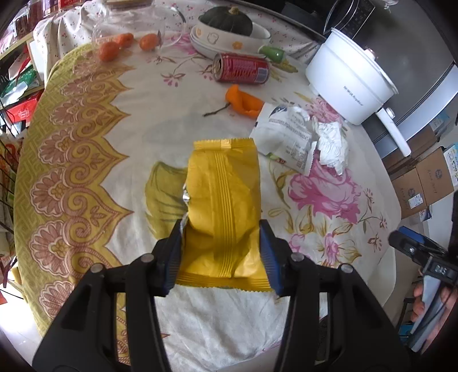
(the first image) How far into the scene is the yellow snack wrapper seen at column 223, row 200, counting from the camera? ~0.109 metres
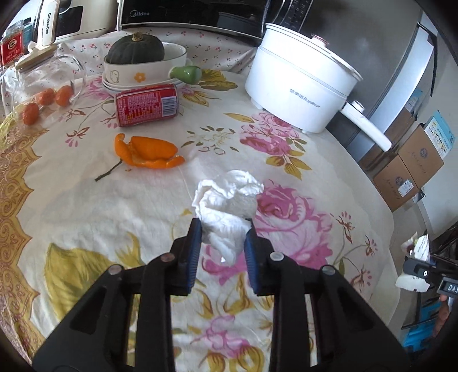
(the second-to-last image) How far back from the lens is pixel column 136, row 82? ~0.210 metres
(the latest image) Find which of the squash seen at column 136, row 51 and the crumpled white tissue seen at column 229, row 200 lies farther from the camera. The squash
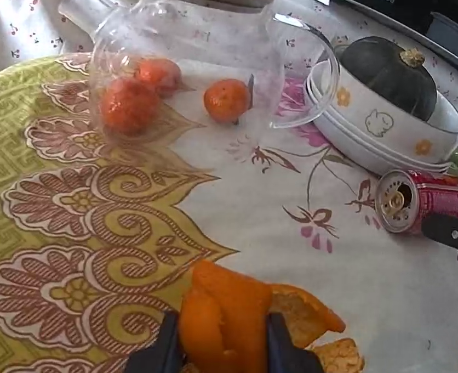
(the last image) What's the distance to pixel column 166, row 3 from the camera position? ~0.172 metres
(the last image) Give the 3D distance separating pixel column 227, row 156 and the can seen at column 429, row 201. ~0.153 metres
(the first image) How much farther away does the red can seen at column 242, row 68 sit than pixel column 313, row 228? ~0.036 metres
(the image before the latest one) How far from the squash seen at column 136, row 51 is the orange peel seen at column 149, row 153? ~0.171 metres
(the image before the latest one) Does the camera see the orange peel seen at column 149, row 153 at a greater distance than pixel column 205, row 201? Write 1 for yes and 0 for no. 1
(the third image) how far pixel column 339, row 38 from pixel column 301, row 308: ~0.346 metres
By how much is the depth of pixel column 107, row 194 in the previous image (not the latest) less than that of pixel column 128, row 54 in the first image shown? 0.083 metres
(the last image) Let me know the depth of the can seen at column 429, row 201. ~0.215 metres
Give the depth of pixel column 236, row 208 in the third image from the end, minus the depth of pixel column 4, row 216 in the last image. -0.048 metres
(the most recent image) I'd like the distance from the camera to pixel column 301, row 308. ~0.116 metres
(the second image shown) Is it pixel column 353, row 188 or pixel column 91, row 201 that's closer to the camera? Pixel column 91, row 201
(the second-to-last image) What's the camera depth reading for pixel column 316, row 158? ~0.289 metres
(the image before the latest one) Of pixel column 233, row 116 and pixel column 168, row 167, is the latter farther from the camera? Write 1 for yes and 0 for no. 0
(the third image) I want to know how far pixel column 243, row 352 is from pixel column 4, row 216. ~0.148 metres
